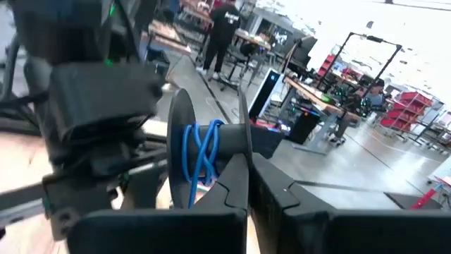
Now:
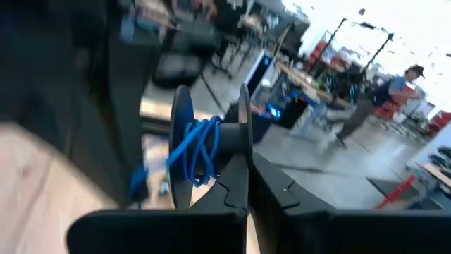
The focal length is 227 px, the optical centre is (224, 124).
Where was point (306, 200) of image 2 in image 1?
on the gripper
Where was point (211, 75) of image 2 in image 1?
[219, 90]
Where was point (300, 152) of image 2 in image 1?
[312, 166]
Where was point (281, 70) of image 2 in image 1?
[290, 84]
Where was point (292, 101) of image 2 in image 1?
[302, 114]
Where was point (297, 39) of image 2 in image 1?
[306, 54]
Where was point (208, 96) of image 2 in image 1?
[217, 111]
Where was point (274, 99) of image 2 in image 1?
[284, 114]
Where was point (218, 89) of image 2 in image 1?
[228, 105]
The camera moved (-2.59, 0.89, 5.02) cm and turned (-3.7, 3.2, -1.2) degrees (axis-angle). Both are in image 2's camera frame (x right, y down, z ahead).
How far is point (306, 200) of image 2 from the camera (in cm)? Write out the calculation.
In image 1: it moves with the camera, so can't triangulate
Depth ≈ 6.1 cm
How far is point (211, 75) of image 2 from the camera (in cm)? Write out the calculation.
In image 1: (219, 90)
Lens distortion: small
With the camera's turn undone = (219, 90) rotated by (3.7, -3.2, 1.2) degrees = (207, 74)
Shift in x = 207 - 211 = -4 px, too small to triangulate
Depth ≈ 398.8 cm
